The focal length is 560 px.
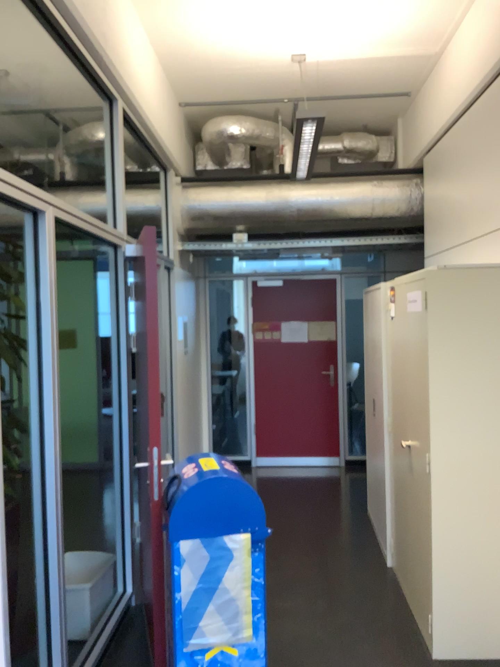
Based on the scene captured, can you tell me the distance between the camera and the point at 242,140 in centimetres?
484

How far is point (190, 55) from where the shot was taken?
3.92 meters

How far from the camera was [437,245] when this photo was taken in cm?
429

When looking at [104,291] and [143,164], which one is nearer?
[104,291]

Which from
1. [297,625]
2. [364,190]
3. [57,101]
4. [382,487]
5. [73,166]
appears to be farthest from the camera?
[364,190]

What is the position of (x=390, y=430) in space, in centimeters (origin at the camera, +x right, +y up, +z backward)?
(94, -69, -371)

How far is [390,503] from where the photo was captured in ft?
12.2

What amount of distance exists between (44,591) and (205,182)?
3.58 meters

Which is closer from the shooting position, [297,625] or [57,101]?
[297,625]

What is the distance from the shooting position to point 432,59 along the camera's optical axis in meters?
4.12

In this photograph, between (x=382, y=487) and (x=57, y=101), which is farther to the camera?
(x=382, y=487)

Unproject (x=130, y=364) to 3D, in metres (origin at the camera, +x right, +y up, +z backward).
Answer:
(-0.70, -0.23, -3.31)

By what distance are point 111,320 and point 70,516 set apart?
1113mm

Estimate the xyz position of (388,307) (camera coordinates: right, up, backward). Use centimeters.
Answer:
(91, 12, -368)

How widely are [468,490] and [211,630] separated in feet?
4.51

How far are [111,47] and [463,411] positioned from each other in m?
2.57

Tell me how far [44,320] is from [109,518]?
1411 millimetres

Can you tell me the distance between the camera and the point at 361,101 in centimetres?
500

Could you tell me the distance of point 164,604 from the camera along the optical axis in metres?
2.13

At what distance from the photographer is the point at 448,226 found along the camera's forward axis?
13.0 feet

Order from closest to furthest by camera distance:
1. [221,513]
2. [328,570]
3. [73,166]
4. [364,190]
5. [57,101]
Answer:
[221,513]
[57,101]
[328,570]
[73,166]
[364,190]

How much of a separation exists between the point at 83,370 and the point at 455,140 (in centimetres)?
281

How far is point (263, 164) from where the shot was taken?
497 cm
